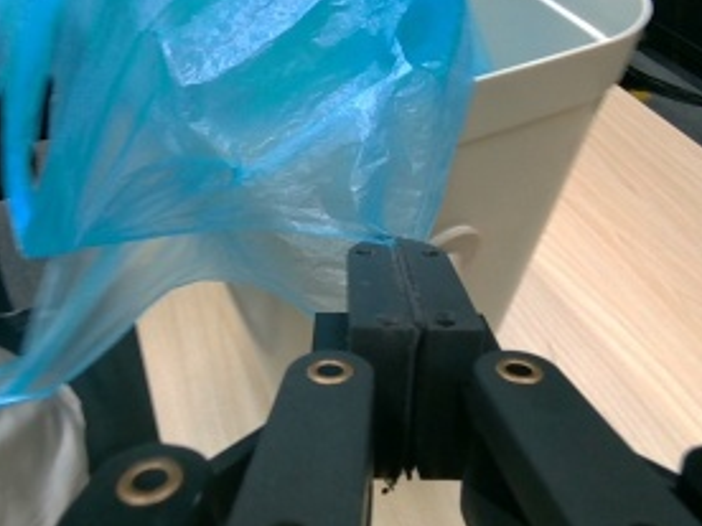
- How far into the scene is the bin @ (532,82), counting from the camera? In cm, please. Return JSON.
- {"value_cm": 16.2}
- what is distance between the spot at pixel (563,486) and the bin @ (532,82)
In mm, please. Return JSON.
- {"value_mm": 136}
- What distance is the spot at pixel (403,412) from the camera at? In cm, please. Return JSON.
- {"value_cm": 8.3}
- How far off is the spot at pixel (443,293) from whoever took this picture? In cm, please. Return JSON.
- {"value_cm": 9.1}
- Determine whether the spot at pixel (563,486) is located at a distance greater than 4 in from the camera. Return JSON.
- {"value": false}
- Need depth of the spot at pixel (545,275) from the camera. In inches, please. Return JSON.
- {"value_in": 19.0}
